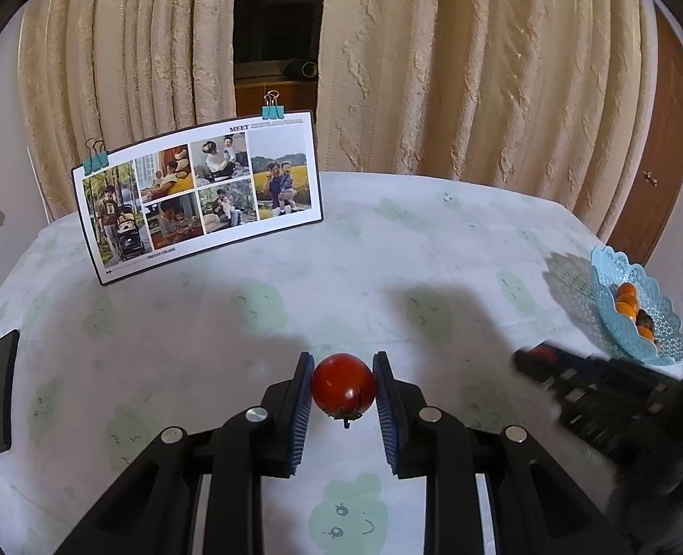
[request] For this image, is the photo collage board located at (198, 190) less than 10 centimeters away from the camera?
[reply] no
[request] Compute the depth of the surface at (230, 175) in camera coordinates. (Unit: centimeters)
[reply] ~28.7 centimeters
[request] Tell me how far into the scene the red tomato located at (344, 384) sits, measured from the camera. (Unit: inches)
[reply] ~3.9 inches
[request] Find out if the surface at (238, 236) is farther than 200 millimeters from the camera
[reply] yes
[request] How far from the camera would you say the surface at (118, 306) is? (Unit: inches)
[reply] ~9.0 inches
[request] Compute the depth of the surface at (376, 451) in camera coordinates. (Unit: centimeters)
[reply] ~15.5 centimeters
